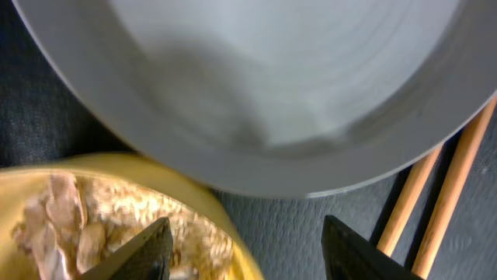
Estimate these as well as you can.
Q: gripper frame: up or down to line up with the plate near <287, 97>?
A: up
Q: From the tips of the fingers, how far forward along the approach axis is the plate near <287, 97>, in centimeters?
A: 3.9 cm
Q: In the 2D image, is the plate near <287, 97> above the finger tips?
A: yes
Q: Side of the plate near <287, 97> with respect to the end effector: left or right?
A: right
